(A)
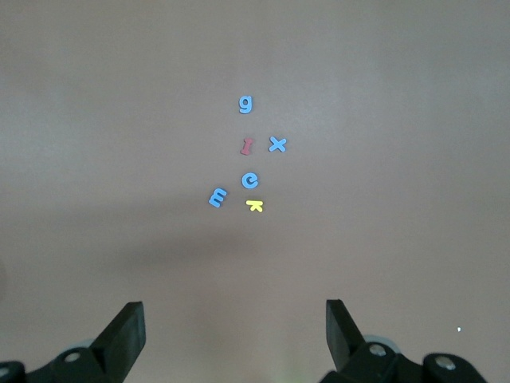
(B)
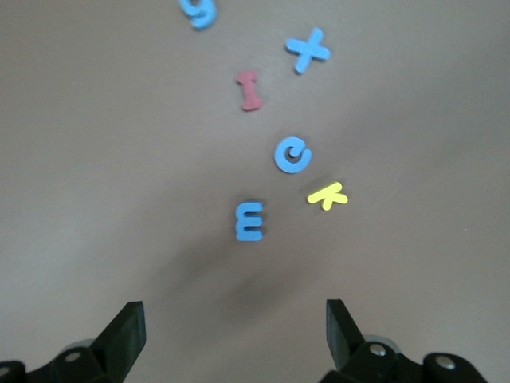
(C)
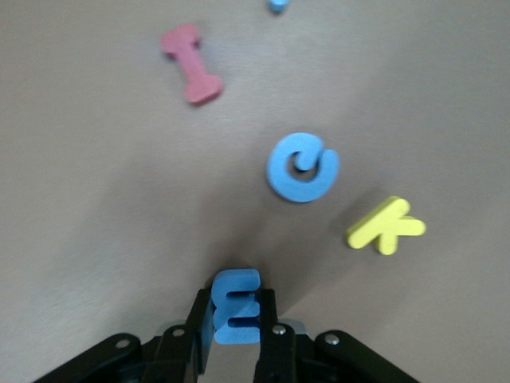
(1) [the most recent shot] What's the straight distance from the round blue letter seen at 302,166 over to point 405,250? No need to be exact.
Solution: 3 inches
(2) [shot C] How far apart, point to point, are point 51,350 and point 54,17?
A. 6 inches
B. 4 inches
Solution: A.
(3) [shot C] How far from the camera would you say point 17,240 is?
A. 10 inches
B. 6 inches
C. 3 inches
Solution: B.
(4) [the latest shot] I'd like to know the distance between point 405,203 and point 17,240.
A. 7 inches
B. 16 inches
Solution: A.
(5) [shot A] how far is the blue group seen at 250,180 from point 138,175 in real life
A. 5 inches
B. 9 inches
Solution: B.
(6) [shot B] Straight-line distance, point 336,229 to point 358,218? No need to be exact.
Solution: 1 inch
